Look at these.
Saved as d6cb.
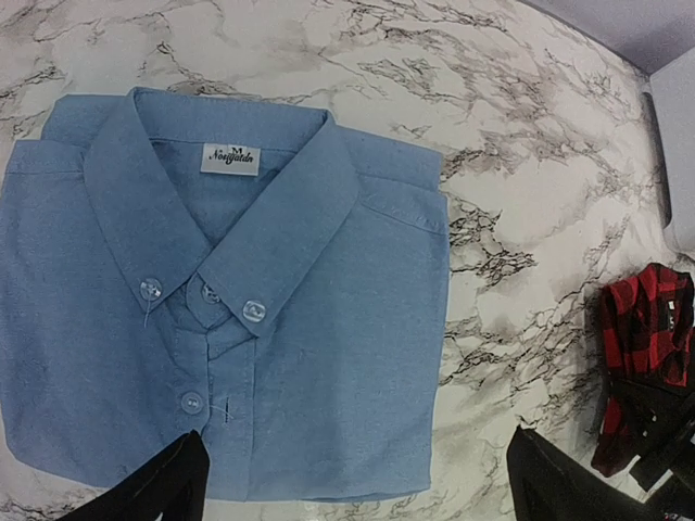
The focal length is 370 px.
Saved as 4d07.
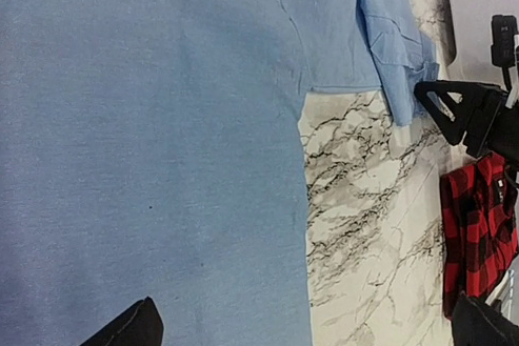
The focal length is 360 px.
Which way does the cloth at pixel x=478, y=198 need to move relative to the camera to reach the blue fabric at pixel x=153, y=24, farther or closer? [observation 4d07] closer
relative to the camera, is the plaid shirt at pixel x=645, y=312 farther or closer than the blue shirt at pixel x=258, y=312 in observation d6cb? farther
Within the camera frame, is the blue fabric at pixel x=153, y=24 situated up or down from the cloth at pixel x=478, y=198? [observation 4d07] up
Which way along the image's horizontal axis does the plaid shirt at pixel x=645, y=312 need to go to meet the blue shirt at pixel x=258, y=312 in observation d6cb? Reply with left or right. left
